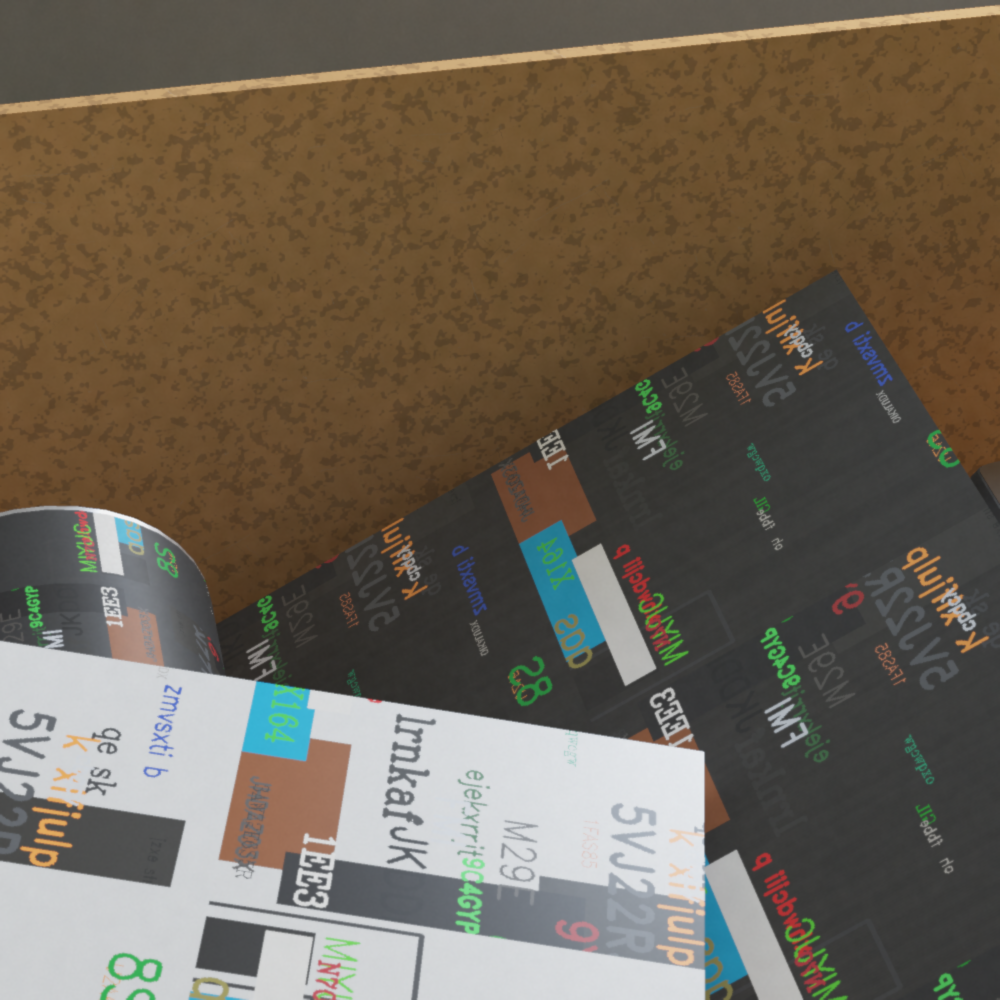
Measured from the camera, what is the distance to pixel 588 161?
61.5cm

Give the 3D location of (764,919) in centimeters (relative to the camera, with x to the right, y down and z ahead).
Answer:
(4.5, 7.1, 48.8)

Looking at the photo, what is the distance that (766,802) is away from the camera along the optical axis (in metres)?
0.506

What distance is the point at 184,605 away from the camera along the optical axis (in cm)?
53.5

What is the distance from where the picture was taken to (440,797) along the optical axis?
0.483 metres

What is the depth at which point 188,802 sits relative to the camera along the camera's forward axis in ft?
1.550

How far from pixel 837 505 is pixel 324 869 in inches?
5.48

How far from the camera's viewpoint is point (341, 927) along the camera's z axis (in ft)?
1.487

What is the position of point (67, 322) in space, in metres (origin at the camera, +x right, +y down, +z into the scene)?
(-0.091, -0.037, 0.608)

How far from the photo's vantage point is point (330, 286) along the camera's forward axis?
61.8cm

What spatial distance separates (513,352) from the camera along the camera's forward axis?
63.8 cm

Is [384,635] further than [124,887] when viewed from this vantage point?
Yes

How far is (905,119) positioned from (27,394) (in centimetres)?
19.8

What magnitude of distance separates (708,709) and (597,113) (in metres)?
0.145

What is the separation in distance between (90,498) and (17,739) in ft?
0.528

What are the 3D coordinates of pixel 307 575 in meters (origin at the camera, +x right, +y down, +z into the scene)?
(-0.041, 0.016, 0.612)

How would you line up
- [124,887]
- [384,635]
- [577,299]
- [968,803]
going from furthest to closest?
[577,299]
[384,635]
[968,803]
[124,887]

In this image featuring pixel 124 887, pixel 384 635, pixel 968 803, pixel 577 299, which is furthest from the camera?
pixel 577 299

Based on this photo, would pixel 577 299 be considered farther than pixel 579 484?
Yes

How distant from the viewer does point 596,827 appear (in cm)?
48.3

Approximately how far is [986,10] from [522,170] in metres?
0.106

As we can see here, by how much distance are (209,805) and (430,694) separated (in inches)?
4.00
